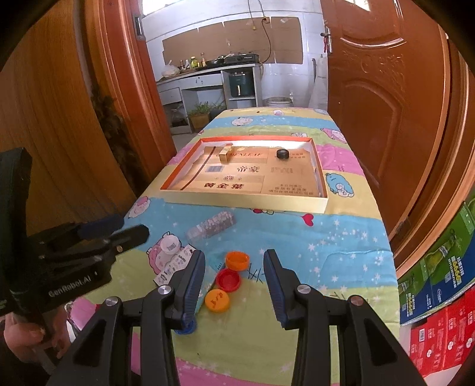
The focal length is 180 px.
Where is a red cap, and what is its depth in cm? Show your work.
Position in the image: (228, 279)
Edge pixels: (217, 273), (239, 286)
Span in the image = √((239 - 217)² + (286 - 273)²) = 26 px
Actual span ≈ 3.2 cm
Depth = focal length × actual span / span in the image = 180 × 3.2 / 26 = 22.2 cm
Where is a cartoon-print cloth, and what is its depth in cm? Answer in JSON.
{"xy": [338, 251], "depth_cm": 22.3}
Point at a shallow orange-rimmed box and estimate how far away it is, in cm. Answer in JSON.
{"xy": [291, 184], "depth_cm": 32.4}
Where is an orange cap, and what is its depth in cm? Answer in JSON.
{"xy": [216, 300], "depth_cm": 19.2}
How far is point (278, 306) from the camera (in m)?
0.08
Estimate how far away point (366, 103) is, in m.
0.56
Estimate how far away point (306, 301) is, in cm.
6.9
